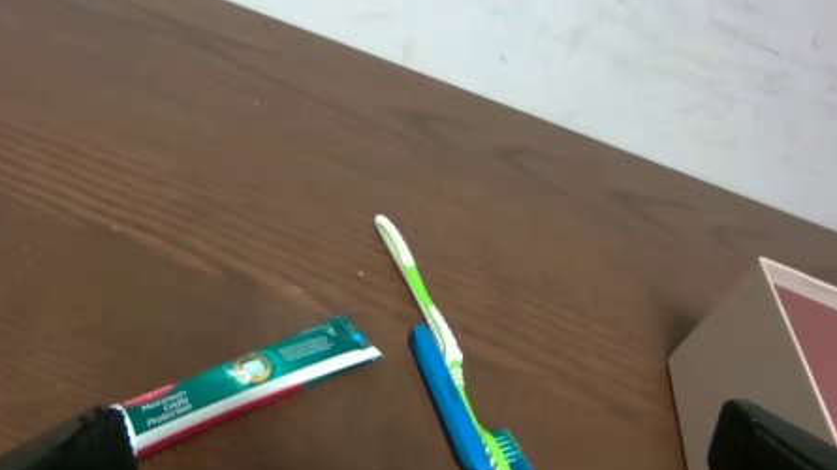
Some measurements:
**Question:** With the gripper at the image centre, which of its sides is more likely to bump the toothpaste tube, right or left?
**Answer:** Left

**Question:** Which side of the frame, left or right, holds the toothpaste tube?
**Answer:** Left

